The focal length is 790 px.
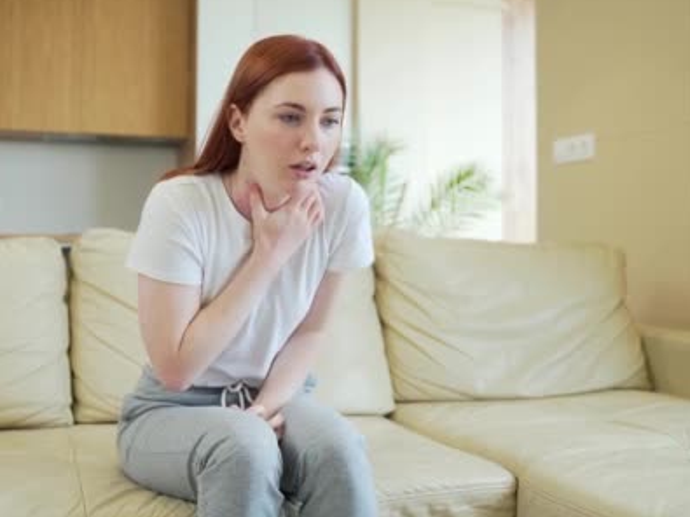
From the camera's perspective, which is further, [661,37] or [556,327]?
[661,37]

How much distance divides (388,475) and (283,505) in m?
0.23

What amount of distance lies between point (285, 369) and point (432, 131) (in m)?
4.78

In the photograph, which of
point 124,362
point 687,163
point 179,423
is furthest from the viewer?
point 687,163

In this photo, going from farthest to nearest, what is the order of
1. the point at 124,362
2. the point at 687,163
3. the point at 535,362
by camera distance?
the point at 687,163
the point at 535,362
the point at 124,362

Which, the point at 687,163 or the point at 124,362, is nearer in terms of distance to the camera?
the point at 124,362

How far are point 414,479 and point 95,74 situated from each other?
3829mm

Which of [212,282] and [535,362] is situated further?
[535,362]

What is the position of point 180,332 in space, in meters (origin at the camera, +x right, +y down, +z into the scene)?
(-0.25, 0.11, 1.20)

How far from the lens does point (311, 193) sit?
129cm

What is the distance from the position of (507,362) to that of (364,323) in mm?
407

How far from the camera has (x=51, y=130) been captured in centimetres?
445

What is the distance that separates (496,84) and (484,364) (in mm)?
4451

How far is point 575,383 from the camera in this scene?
2.14m

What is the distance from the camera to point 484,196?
5.38 meters

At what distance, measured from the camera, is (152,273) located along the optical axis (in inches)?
47.1

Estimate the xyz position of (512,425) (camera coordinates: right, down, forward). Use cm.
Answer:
(36, 36, 172)

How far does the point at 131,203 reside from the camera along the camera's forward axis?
4.97m

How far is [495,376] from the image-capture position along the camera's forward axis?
2.04 m

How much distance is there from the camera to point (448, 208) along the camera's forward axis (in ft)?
16.0

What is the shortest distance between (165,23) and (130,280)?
331 centimetres

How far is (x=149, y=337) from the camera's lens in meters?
1.22

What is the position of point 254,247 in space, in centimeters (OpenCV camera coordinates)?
(-15, -2, 130)
